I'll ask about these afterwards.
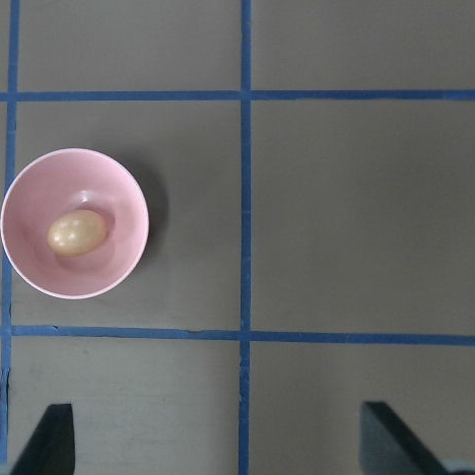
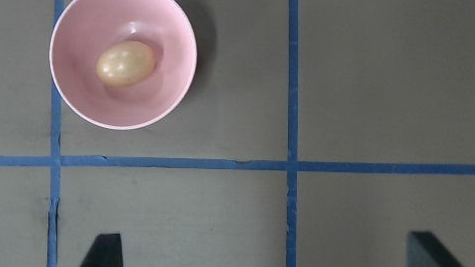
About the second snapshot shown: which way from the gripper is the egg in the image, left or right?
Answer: left
